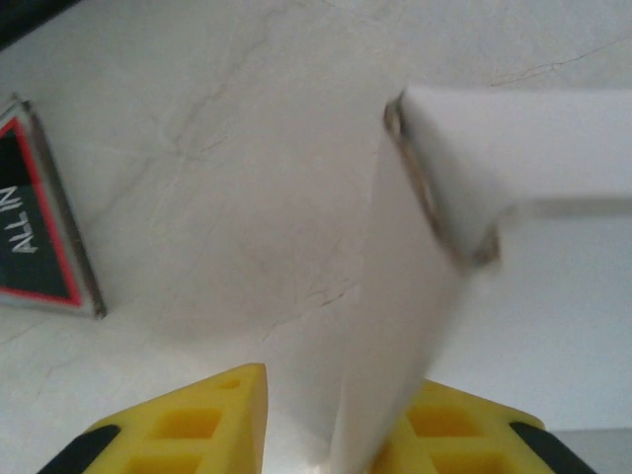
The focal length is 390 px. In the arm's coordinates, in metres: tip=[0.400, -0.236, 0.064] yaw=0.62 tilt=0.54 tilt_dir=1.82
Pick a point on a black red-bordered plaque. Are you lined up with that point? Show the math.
Black red-bordered plaque: pixel (35, 222)
Spot straight below the gripper: (287, 346)
Error right in the image ≈ -0.075 m
Error up in the image ≈ 0.041 m
Image right, in the arm's axes = (cos(yaw), sin(yaw)) = (cos(0.62), sin(0.62)) = (0.814, 0.581)
Image up, in the arm's axes = (-sin(yaw), cos(yaw)) = (-0.581, 0.814)
Move = error right · image right + error up · image up = -0.075 · (0.814, 0.581) + 0.041 · (-0.581, 0.814) = (-0.085, -0.010) m
Goal = tip + move = (0.400, -0.236) + (-0.085, -0.010) = (0.315, -0.246) m
Length of the move = √((-0.085)² + (-0.010)²) = 0.086 m
Lined up (within 0.02 m)? 0.086 ≥ 0.02, so no
